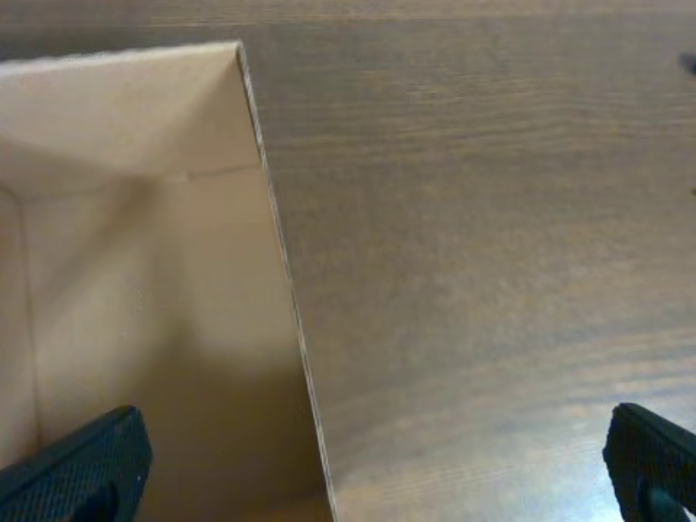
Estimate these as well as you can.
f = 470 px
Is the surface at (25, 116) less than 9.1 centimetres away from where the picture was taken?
no
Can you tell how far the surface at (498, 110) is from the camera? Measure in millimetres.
The depth is 307 millimetres.
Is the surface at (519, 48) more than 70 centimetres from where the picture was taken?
no
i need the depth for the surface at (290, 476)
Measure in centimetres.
Somewhere near 24.4 centimetres.
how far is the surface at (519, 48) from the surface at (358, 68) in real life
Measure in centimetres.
It's about 11.7 centimetres.
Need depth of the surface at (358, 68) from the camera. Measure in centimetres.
Somewhere near 30.6 centimetres.
